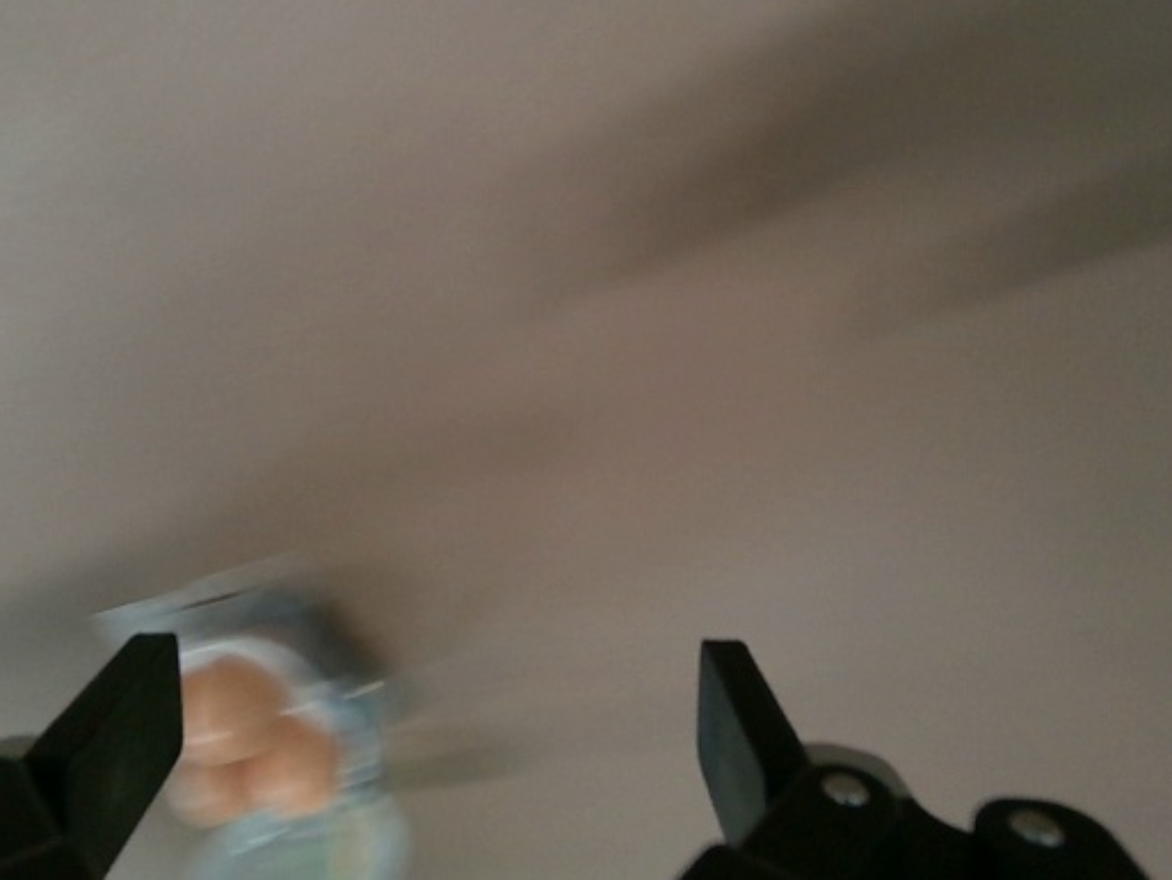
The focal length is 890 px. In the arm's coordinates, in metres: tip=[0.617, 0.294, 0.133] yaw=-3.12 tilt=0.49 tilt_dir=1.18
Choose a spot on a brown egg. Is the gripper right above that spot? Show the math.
Brown egg: at (234, 700)
Going straight down, the gripper lands at: (557, 296)
Error right in the picture ≈ -0.127 m
Error up in the picture ≈ -0.187 m
Picture right, in the arm's axes = (cos(yaw), sin(yaw)) = (cos(-3.12), sin(-3.12)) = (-1.000, -0.022)
Picture up, in the arm's axes = (-sin(yaw), cos(yaw)) = (0.022, -1.000)
Move = error right * picture right + error up * picture up = -0.127 * (-1.000, -0.022) + (-0.187) * (0.022, -1.000) = (0.123, 0.190) m
Target = tip + move = (0.617, 0.294) + (0.123, 0.190) = (0.740, 0.484) m
Distance to move = sqrt(0.123^2 + 0.190^2) = 0.226 m
Lined up (within 0.02 m)? 0.226 >= 0.02, so no
